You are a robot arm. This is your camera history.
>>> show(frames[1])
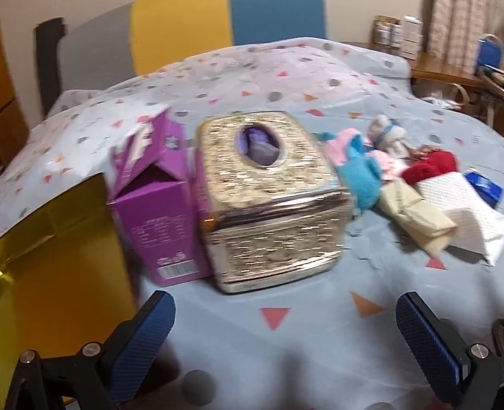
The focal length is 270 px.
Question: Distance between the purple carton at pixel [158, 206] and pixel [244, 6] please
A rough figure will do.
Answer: Roughly 957 millimeters

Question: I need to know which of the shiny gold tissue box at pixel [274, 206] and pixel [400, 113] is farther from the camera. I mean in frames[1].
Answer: Pixel [400, 113]

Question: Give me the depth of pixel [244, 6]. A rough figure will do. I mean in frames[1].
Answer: Roughly 794 millimeters

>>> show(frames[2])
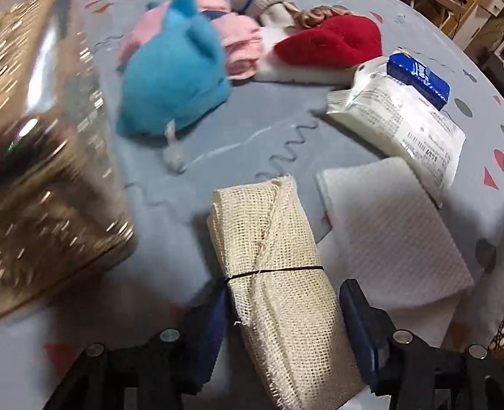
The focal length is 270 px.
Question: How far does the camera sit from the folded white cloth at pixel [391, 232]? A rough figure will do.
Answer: Roughly 150 millimeters

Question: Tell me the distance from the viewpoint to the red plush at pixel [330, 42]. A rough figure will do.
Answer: Roughly 168 millimeters

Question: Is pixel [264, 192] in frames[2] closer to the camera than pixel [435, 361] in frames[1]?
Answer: No

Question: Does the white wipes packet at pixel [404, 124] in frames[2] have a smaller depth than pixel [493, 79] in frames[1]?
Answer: Yes

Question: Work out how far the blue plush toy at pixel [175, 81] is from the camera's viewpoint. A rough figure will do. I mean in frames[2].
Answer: Roughly 130 millimeters

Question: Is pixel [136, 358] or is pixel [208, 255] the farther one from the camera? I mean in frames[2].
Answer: Pixel [208, 255]

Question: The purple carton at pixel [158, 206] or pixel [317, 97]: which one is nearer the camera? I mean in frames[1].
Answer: The purple carton at pixel [158, 206]

